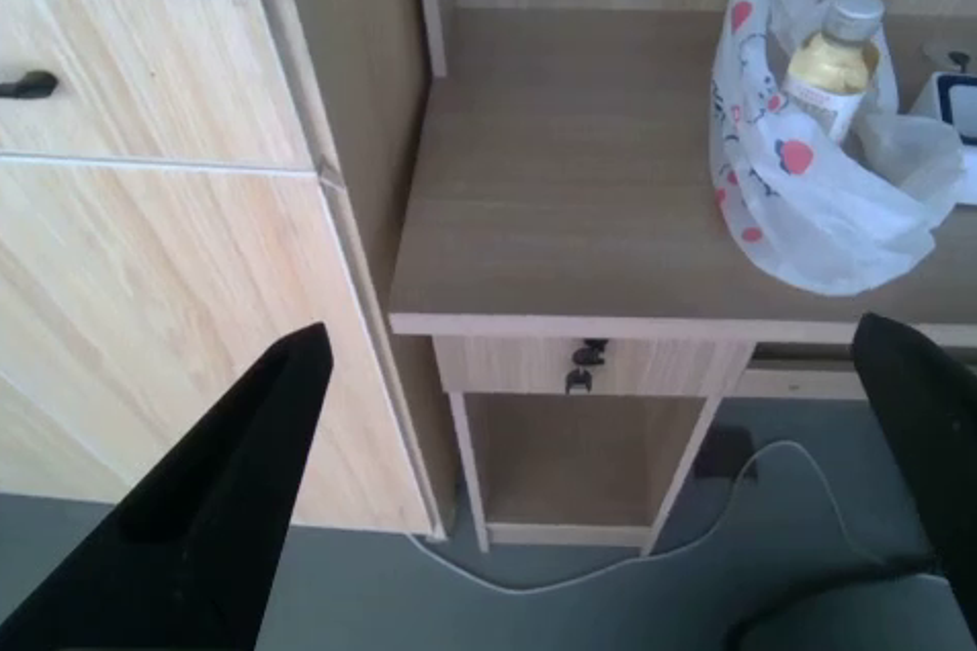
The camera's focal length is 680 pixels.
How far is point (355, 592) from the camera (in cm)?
112.3
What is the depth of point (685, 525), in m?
1.193
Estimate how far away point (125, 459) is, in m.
0.948
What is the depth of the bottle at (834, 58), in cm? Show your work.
Real size ~ 5.6 cm
Edges: (804, 45), (872, 75)
Apparent size = sqrt((872 - 804)**2 + (75 - 45)**2) = 74 px
Depth = focal length * real size / apparent size = 680 * 5.6 / 74 = 51.5 cm
